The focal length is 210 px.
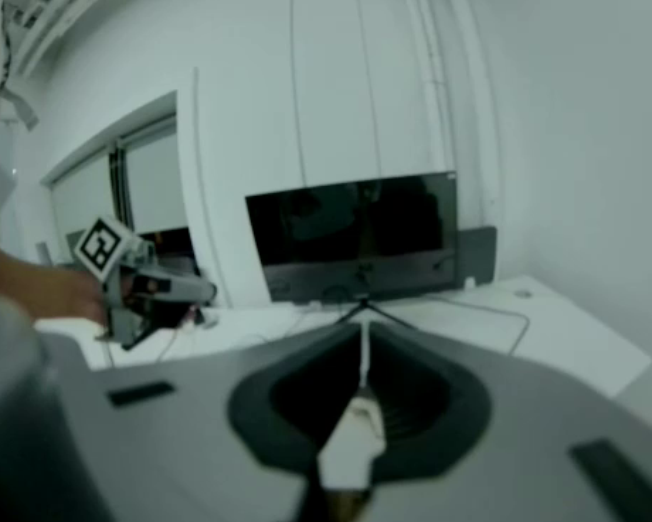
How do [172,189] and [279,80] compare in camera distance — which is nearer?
[279,80]

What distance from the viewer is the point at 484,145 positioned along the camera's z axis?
1.908 feet

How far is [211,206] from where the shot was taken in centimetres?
89.1

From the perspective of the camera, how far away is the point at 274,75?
0.672 metres

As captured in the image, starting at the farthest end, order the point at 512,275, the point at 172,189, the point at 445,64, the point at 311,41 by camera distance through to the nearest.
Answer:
the point at 172,189 → the point at 512,275 → the point at 311,41 → the point at 445,64

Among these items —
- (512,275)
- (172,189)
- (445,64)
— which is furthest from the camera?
(172,189)

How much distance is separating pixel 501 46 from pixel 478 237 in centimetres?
86.8

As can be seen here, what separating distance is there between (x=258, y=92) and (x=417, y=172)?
0.728 metres

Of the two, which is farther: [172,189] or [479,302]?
[172,189]

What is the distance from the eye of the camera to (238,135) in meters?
0.774

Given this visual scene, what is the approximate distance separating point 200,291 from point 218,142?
79.7 centimetres

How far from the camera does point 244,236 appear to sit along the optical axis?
0.912 meters

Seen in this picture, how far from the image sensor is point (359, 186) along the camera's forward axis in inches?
21.22

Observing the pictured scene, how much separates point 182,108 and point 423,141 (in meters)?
1.066

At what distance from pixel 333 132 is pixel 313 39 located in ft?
1.415

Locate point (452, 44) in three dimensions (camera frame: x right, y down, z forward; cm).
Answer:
(49.2, -87.6, 49.9)

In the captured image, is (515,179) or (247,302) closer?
(515,179)

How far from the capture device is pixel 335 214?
0.584 metres

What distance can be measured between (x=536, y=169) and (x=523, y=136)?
152mm

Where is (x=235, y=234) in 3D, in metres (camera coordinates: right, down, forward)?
(-0.392, -0.104, 0.916)

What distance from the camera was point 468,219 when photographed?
0.741 m

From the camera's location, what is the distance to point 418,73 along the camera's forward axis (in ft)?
1.918

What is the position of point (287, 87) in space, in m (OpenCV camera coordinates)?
(-0.183, -0.670, 0.682)
